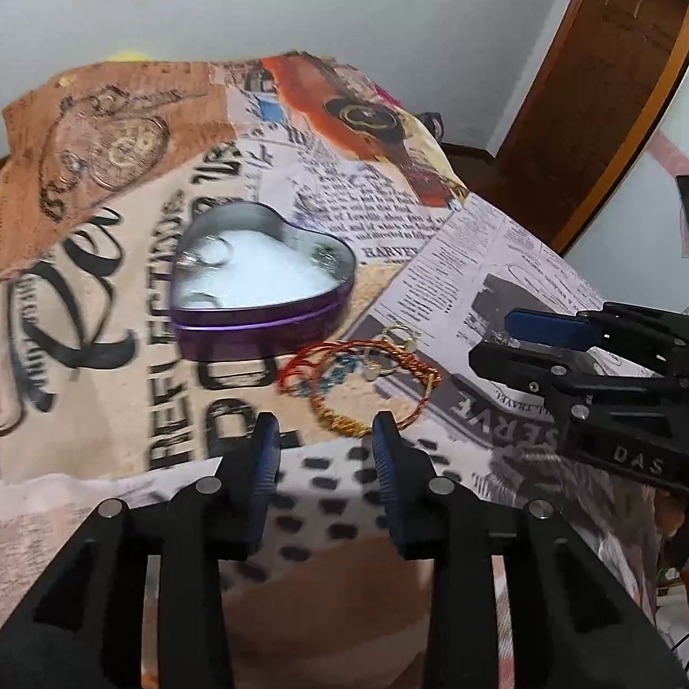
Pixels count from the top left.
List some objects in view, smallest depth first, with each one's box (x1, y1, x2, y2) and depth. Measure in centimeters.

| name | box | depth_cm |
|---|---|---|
| purple heart-shaped tin | [170, 202, 356, 362] | 14.3 |
| silver ring | [176, 235, 233, 271] | 16.5 |
| silver ring | [360, 347, 400, 382] | 17.5 |
| silver ring | [379, 323, 420, 353] | 18.7 |
| silver ring | [311, 245, 340, 276] | 19.2 |

